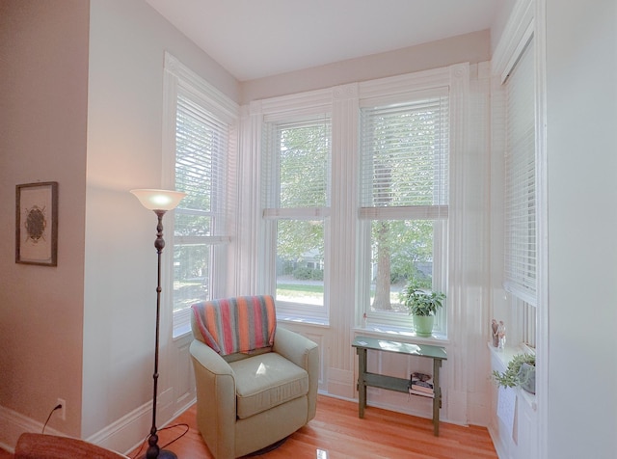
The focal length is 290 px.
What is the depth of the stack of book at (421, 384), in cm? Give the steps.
Edges: (421, 372), (421, 395)
Real size ≈ 17.4 cm
Apparent size = 395 - 372 = 23 px
Distance = focal length * real size / apparent size = 290 * 17.4 / 23 = 219.4 cm
